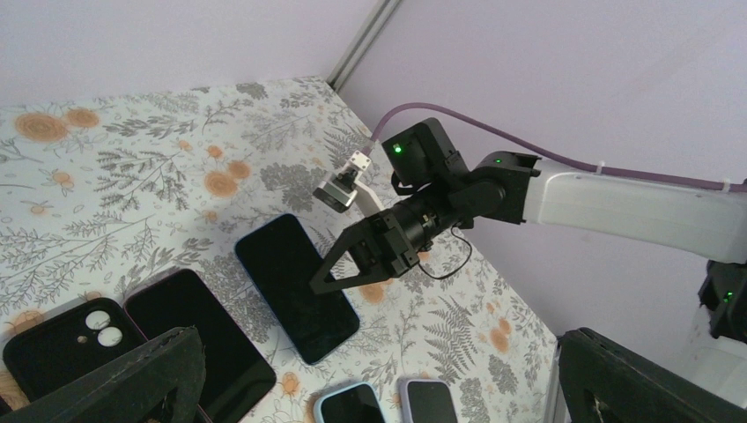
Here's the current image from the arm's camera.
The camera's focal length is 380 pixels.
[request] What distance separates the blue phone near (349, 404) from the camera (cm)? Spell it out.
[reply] Thirty-nine centimetres.
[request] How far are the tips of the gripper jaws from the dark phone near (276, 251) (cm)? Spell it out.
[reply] Thirty centimetres.
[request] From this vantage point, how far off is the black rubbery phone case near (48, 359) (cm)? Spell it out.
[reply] Twenty-eight centimetres.
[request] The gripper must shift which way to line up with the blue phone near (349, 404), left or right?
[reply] Left.
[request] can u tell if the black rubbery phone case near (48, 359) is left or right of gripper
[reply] Left.
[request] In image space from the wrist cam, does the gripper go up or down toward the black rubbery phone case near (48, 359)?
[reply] Down.
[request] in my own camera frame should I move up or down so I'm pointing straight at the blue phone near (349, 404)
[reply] Down.
